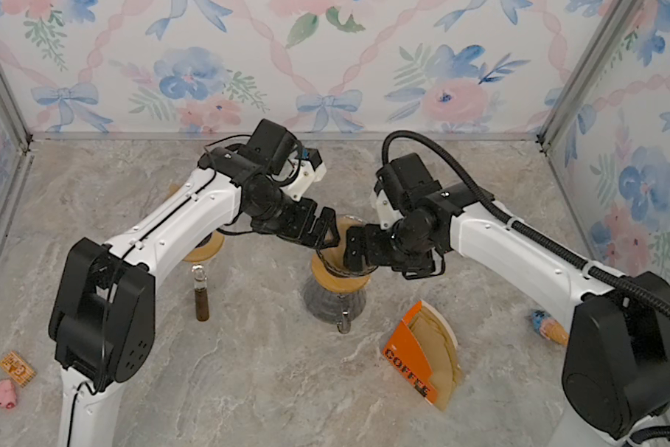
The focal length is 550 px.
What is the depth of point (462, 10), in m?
1.055
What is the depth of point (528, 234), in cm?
58.5
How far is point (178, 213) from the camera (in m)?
0.606
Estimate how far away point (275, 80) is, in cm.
117.9
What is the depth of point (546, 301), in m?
0.547
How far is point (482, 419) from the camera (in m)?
0.860
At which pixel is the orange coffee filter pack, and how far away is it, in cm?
(424, 351), 86.5 cm
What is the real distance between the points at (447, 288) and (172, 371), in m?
0.511
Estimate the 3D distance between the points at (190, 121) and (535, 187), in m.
0.760
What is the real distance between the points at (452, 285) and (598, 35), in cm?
56.8
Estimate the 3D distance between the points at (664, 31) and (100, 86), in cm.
106.2
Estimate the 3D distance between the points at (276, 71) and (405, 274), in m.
0.553
